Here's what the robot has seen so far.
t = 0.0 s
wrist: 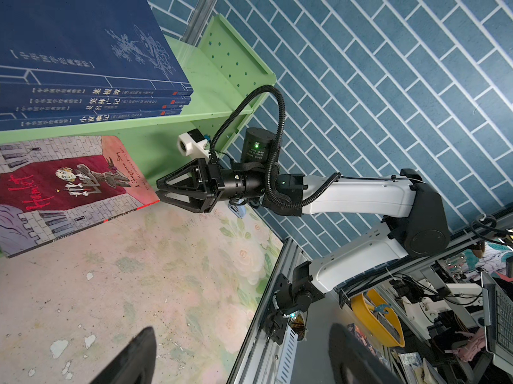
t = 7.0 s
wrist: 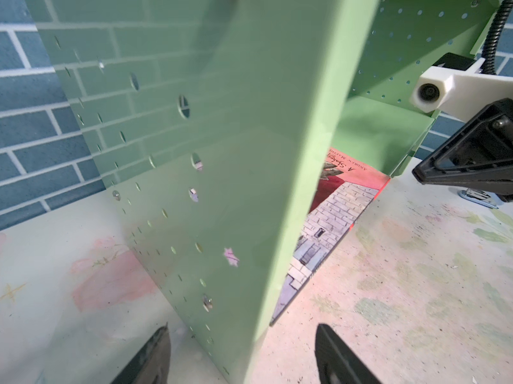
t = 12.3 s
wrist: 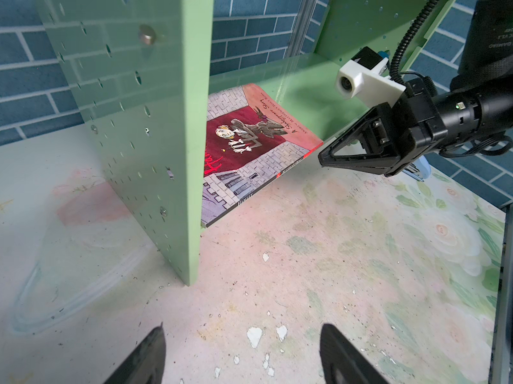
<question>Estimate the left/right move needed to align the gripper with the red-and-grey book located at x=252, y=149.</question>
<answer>14 millimetres right.</answer>
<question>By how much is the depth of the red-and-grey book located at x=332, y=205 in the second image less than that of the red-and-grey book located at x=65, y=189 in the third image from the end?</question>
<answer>99 millimetres.</answer>
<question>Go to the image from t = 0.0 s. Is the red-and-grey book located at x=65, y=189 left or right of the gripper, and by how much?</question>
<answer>231 millimetres left.</answer>
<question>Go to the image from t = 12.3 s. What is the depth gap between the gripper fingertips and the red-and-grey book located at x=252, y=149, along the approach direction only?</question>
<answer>182 millimetres.</answer>
